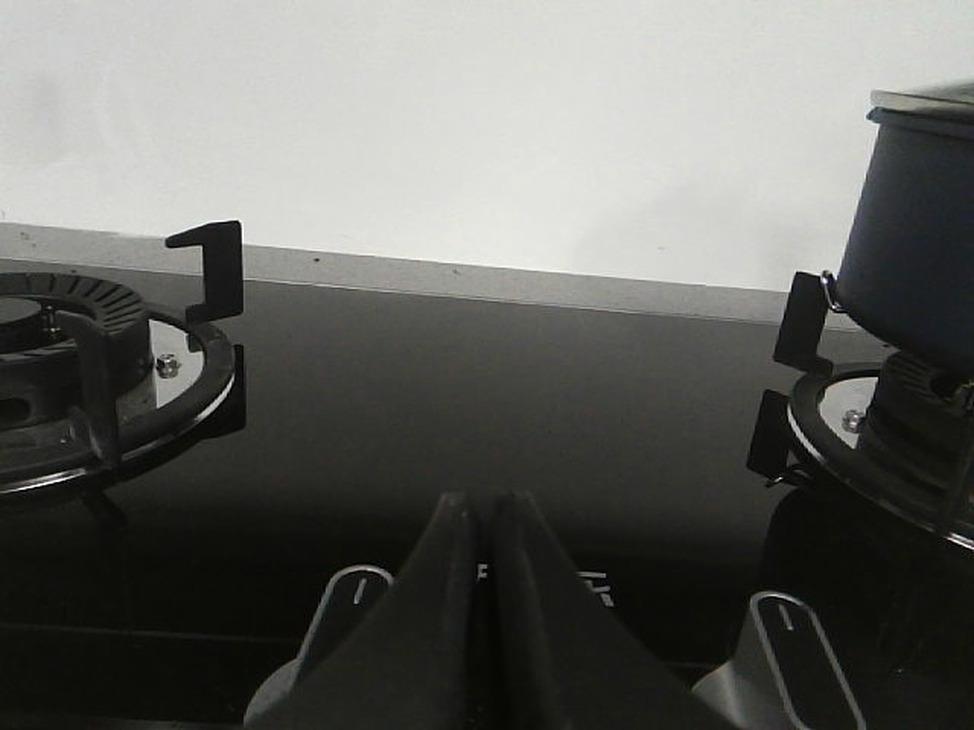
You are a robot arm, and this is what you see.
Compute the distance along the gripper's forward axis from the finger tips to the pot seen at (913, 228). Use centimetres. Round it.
18 centimetres
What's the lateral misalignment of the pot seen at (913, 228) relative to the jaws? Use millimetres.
right 160 millimetres
